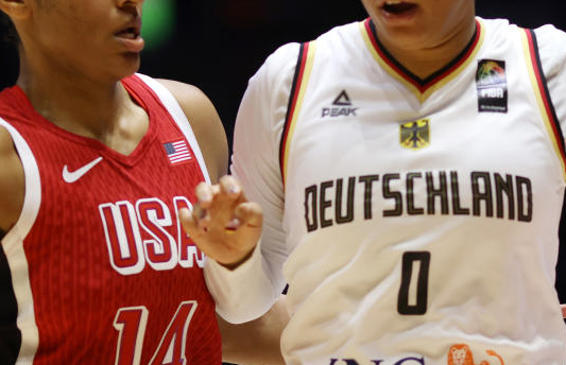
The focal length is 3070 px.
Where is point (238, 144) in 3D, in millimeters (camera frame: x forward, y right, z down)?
(6798, -99, -83)

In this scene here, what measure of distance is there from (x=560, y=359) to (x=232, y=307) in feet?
2.29

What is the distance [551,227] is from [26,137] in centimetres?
110

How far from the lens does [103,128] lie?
21.6 ft

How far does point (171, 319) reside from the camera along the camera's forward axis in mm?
6374

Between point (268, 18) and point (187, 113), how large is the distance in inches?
631

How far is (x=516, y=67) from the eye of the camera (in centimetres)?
649

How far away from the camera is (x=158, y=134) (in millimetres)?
6756

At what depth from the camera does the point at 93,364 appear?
6200 mm

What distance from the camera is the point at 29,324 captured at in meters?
6.13

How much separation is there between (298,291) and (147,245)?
1.18ft

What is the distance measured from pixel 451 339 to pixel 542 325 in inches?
10.8

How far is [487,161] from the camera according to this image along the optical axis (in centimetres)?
624

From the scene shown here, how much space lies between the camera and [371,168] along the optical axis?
6303mm

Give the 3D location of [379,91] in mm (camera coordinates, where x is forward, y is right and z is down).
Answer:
(6498, 204, -192)

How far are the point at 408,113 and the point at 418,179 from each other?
234 millimetres

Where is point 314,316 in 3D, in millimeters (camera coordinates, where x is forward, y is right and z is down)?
(6344, 66, 277)

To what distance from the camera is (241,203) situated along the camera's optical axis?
235 inches
